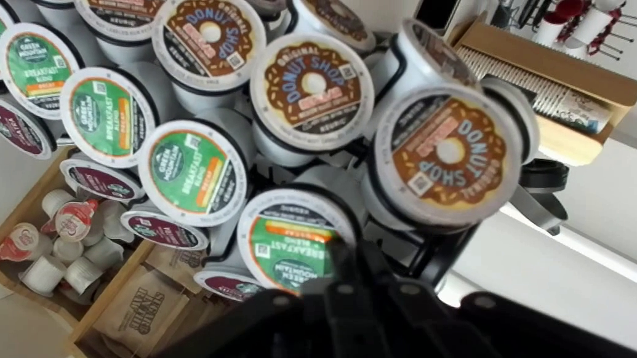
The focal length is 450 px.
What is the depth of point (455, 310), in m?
0.122
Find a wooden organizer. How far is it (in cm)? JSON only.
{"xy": [572, 146], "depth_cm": 112.4}
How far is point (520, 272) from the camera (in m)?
2.496
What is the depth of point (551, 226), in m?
0.775
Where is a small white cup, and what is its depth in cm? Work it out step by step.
Location: (41, 277)
Endpoints: (31, 265), (57, 283)
Span in the image = sqrt((57 - 31)^2 + (283 - 265)^2) = 32 px
Real span ≈ 2.7 cm
Distance = focal length * real span / span in the image = 450 * 2.7 / 32 = 38.0 cm
